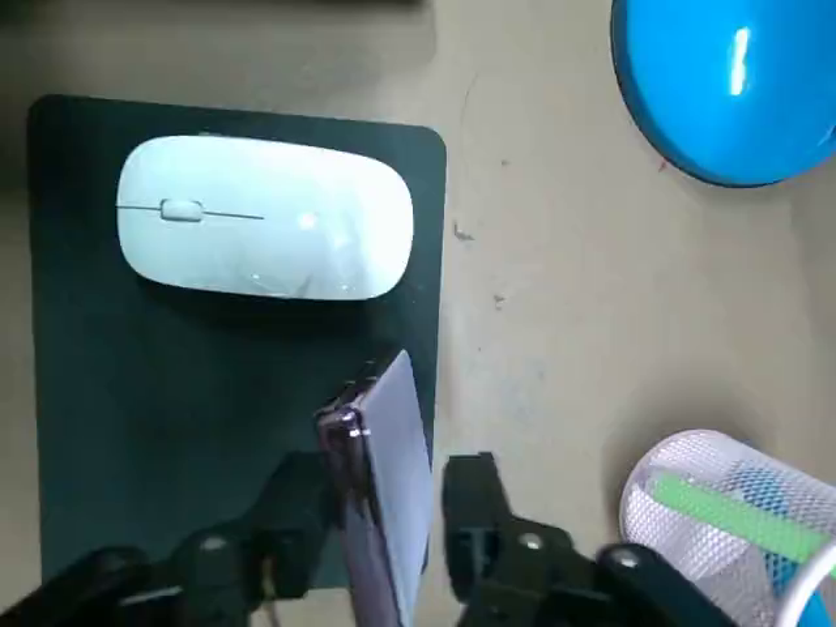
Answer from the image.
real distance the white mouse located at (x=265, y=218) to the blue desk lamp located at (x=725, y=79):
8.4 in
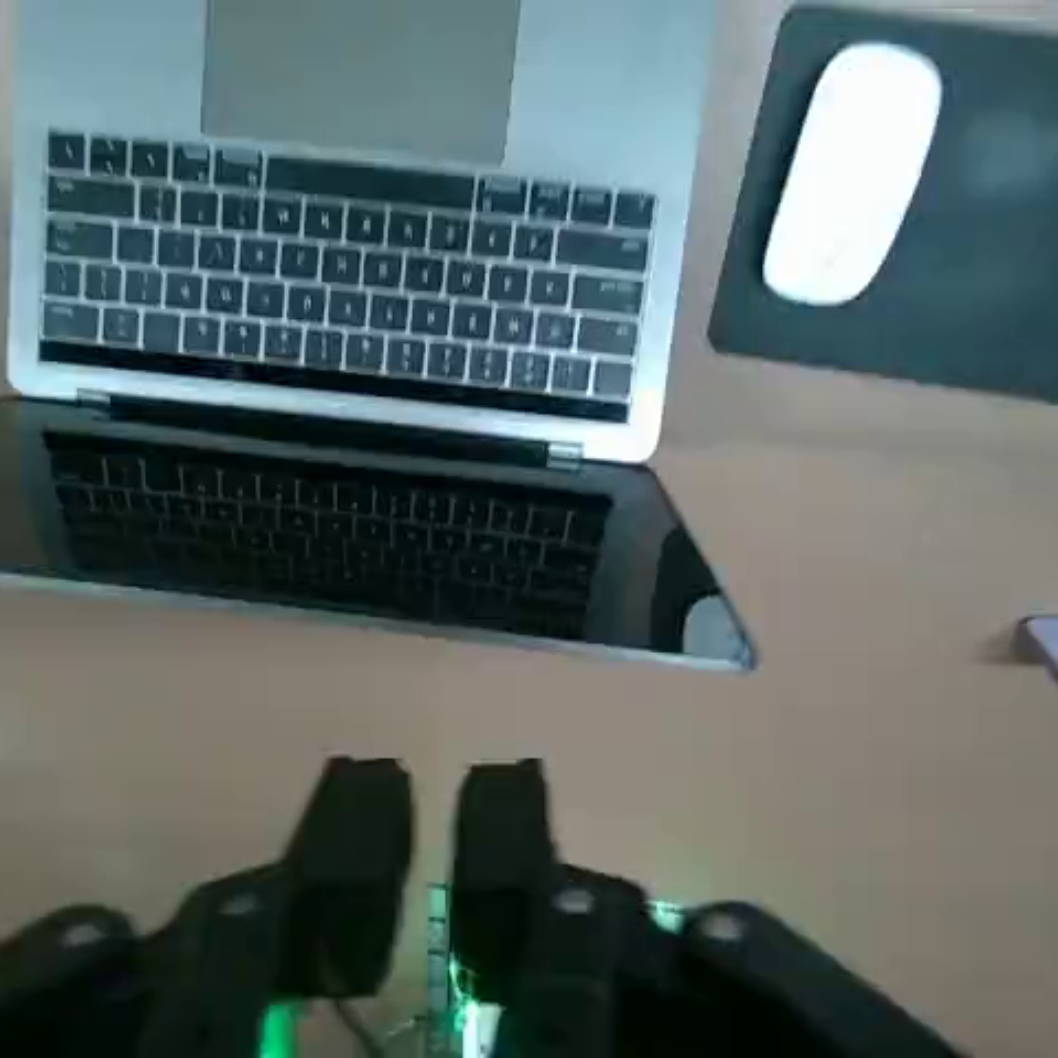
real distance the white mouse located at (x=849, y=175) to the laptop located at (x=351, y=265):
9.4 in
